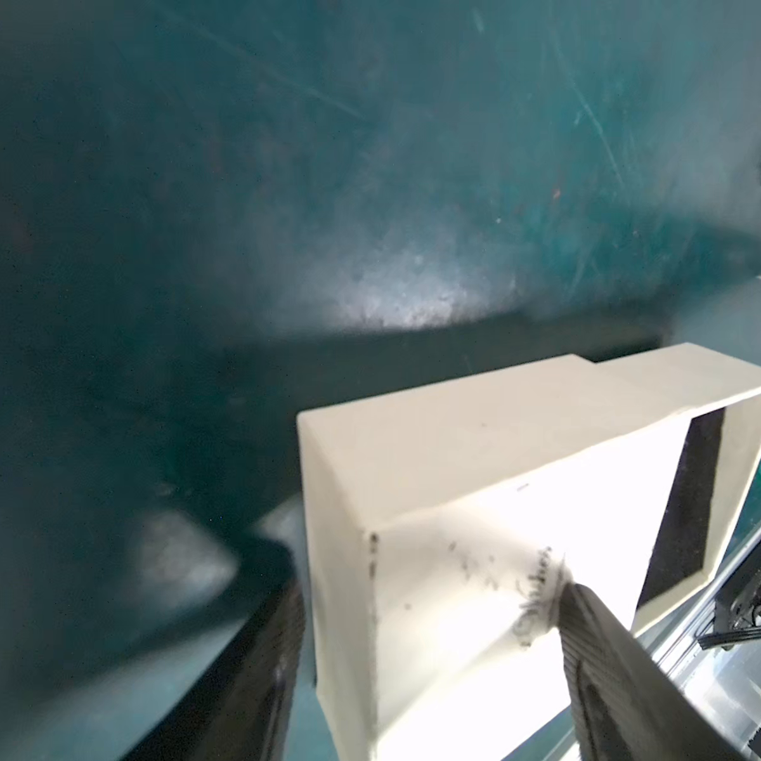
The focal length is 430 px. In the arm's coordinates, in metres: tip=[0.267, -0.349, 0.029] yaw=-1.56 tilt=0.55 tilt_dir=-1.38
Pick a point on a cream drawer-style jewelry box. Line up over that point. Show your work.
Cream drawer-style jewelry box: at (489, 494)
Going straight down, the gripper lands at: (434, 614)
Offset right in the picture ≈ 0.004 m
Offset up in the picture ≈ 0.035 m
Picture right, in the arm's axes = (cos(yaw), sin(yaw)) = (cos(-1.56), sin(-1.56)) = (0.011, -1.000)
Picture up, in the arm's axes = (-sin(yaw), cos(yaw)) = (1.000, 0.011)
Move = offset right * picture right + offset up * picture up = 0.004 * (0.011, -1.000) + 0.035 * (1.000, 0.011) = (0.035, -0.004) m
Target = tip + move = (0.267, -0.349) + (0.035, -0.004) = (0.302, -0.353) m
Length of the move = sqrt(0.035^2 + (-0.004)^2) = 0.035 m
Lined up before moving (within 0.02 m)? 0.035 >= 0.02, so no
